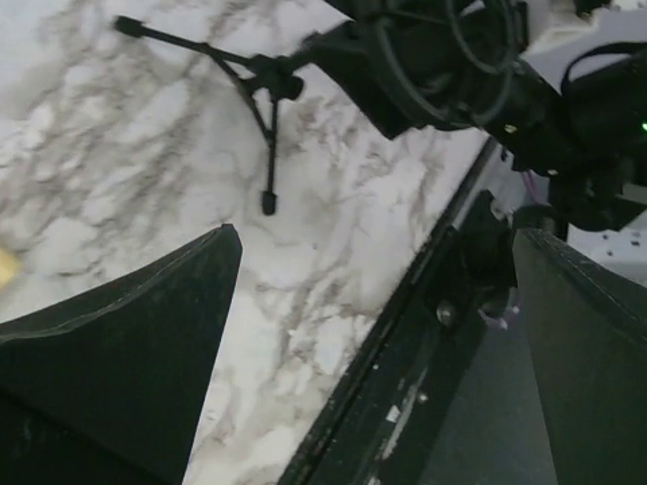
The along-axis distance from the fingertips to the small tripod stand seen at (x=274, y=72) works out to 257 millimeters.
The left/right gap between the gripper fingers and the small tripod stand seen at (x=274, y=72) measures 97 millimeters to the left.
